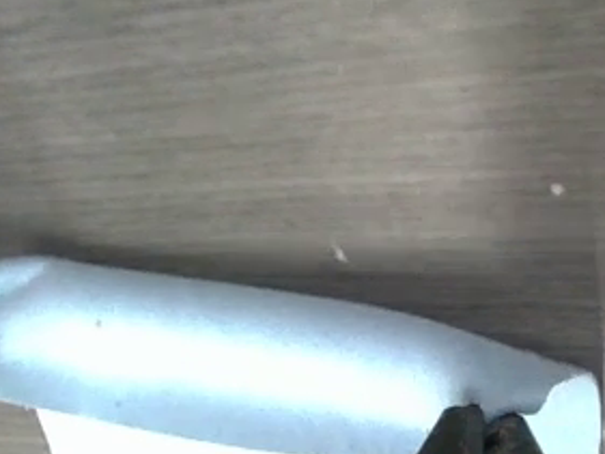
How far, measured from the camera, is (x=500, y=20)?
0.470 ft

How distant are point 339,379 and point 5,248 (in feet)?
0.29

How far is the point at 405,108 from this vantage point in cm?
15.8

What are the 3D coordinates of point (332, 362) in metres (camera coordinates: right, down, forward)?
(0.006, 0.024, 0.166)

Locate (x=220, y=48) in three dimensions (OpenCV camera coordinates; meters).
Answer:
(-0.013, -0.030, 0.170)

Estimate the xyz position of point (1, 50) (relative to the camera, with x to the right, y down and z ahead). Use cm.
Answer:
(-5.5, -3.2, 19.3)

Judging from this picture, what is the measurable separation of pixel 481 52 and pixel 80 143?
0.09 meters

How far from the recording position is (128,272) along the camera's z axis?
199 mm

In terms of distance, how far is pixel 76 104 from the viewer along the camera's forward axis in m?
0.19

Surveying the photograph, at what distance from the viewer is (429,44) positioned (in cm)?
15.1

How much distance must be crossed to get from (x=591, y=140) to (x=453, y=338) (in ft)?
0.14

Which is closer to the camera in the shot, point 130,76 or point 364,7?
point 364,7

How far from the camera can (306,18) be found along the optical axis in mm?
159

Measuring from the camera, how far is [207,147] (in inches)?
7.09

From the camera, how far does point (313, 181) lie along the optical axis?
0.17 meters

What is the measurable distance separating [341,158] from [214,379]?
0.05 metres

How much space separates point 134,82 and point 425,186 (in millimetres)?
58

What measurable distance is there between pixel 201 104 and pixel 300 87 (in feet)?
0.07

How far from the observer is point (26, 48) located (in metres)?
0.19
